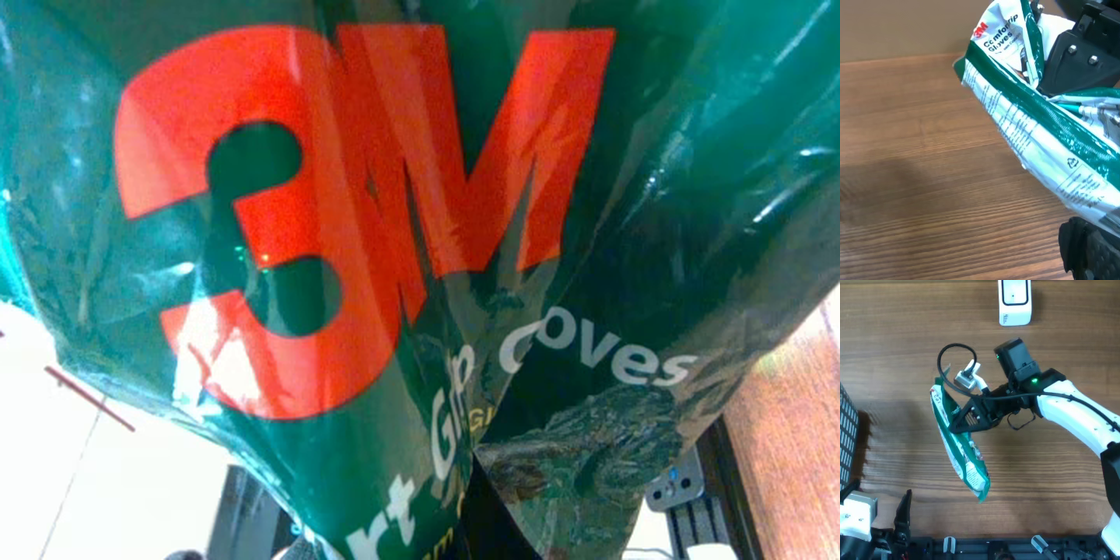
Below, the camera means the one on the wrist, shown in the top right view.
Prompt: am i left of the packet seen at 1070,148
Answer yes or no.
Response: yes

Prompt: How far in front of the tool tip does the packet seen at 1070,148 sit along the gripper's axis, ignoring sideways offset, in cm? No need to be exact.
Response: 10 cm

